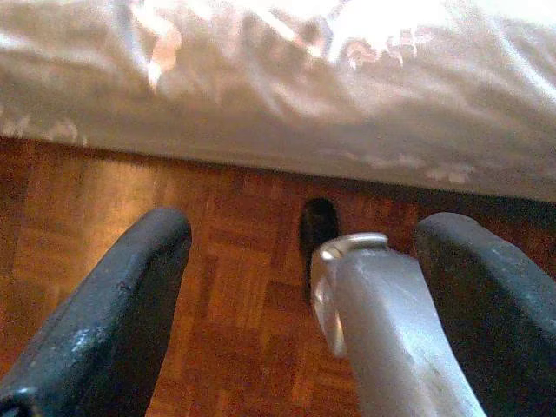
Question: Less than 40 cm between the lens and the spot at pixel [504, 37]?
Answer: Yep.

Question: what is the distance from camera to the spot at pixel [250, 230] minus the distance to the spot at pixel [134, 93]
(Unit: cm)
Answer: ~41.5 cm.

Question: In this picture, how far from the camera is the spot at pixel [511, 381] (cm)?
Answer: ~6.6 cm.

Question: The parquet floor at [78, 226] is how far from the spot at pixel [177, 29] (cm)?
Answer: ~59.2 cm.

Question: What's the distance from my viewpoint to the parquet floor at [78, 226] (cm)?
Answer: ~69.4 cm.

